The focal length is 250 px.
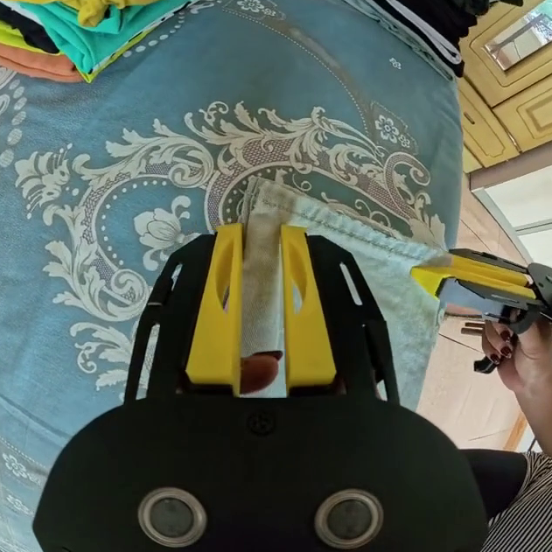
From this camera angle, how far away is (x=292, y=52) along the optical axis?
0.856 feet

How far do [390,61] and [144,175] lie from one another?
0.483 meters

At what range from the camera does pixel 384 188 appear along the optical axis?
29.9cm

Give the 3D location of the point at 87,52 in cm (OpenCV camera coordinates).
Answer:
(-16.0, -18.3, 11.0)

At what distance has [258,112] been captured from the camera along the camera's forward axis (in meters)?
0.246

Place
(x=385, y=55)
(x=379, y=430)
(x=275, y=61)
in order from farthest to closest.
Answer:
(x=385, y=55) → (x=275, y=61) → (x=379, y=430)

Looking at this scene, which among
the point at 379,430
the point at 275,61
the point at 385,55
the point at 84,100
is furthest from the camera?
the point at 385,55

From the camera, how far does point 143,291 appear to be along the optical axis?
21.4 cm

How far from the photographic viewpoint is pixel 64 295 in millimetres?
188

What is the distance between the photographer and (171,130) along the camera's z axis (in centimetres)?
21.7

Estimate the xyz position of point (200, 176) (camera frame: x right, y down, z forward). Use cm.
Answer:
(-7.6, -10.0, 22.7)

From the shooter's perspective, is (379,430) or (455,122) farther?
(455,122)

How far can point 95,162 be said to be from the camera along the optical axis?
19.3 centimetres

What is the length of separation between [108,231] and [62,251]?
0.180 feet

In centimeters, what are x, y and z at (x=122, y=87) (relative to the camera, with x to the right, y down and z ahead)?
(-17.9, -21.4, 19.4)

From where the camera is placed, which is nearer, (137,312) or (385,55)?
(137,312)

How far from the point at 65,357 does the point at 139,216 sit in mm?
168

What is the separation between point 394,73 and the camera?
323 mm

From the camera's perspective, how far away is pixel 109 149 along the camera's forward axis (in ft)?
0.645

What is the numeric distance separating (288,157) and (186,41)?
0.221m

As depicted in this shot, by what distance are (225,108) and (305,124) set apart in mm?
101

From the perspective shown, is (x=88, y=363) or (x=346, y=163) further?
(x=346, y=163)

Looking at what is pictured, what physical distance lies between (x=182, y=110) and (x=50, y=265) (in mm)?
219
